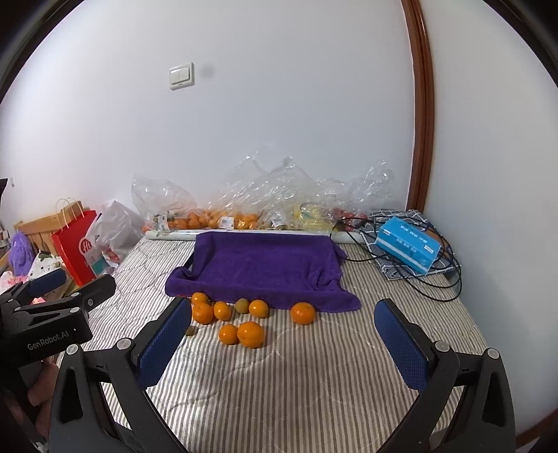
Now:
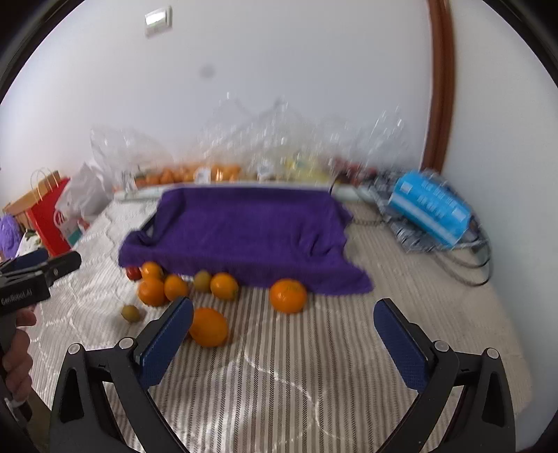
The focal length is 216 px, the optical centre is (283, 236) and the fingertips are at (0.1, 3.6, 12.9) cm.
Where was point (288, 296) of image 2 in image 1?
[303, 312]
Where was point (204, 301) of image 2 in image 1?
[244, 318]
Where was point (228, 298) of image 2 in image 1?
[261, 316]
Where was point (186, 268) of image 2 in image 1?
[228, 296]
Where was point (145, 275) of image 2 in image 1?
[195, 301]
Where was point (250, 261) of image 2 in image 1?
[274, 290]
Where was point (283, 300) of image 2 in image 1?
[300, 315]
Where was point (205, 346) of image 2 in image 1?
[249, 346]
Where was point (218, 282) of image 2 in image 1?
[254, 305]
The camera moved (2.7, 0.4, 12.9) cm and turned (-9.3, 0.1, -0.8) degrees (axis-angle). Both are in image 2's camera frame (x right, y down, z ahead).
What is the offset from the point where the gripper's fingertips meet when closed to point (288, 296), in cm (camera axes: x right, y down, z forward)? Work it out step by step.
Match in image 1: (303, 312)
Lens distortion: too large to triangulate
Depth ≈ 23.2 cm
Right of the camera ≈ 0.6 cm
Down from the camera ≈ 6.6 cm
Offset = (right, down, depth) - fingertips = (0.6, 6.6, 23.2) - (0.1, 3.6, 12.9) = (0.5, 3.0, 10.3) cm
Between the fingers? no
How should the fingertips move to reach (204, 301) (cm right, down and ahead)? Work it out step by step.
Match in image 1: (244, 318)
Lens distortion: small
With the camera's turn undone = (244, 318) rotated by (9.3, -0.1, 0.8) degrees = (245, 279)
Parallax in x = 245 - 204 = 41 px
Pixels from centre = 245 - 283 = -38 px
Depth = (focal length · move right - pixels from centre · move ahead) / parallax = (216 · 2.7 - (-38) · 12.9) / 41 = (583.2 - (-490.2)) / 41 = 1073.4 / 41 = 26.2 cm
Right of the camera ≈ -10.4 cm
Down from the camera ≈ 8.5 cm
Offset = (right, down, depth) - fingertips = (-10.4, 8.5, 26.2) - (0.1, 3.6, 12.9) = (-10.5, 4.9, 13.3) cm
Between the fingers? no
